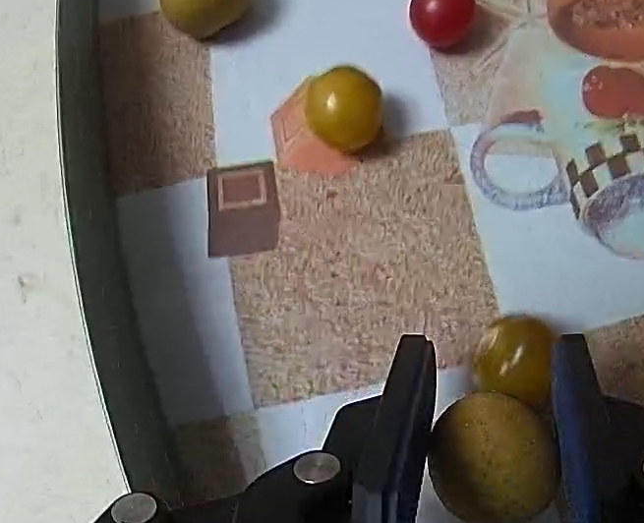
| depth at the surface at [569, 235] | 0.151 metres |
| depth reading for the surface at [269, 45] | 0.176 metres |
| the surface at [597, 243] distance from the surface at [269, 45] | 0.112 metres |
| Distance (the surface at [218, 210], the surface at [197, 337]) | 0.034 metres |
